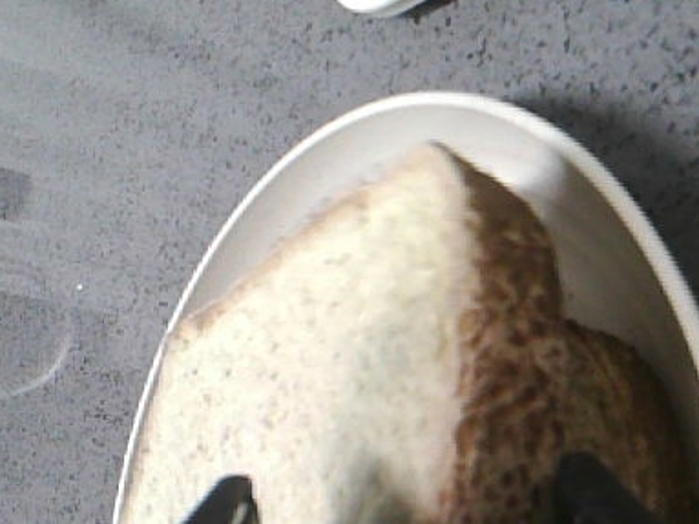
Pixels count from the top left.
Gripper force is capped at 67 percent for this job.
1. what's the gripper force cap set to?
The gripper force is capped at 67 percent.
2. The surface at column 636, row 426 is how far from the camera? Round it.
0.14 m
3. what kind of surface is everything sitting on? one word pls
Countertop
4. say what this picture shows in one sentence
A close-up of bread with a pale face and a mottled brown crust, sitting in a white rounded dish.
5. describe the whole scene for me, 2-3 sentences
A white rounded dish holding bread sits on a grey speckled surface, with dark gripper tips showing at the bottom edge. Part of another white object is visible at the top. The left side has some faint glare or reflections.
6. Given the bread near column 329, row 455 and the surface at column 8, row 451, return the one farther from the camera.
the surface at column 8, row 451
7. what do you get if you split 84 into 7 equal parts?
Each part is 12.
8. how far is the surface at column 8, row 451 from the surface at column 156, row 205 in real life
Round it.
0.14 m
9. I'm wondering how far the bread near column 329, row 455 is from the surface at column 221, row 499. Round it.
0.04 m
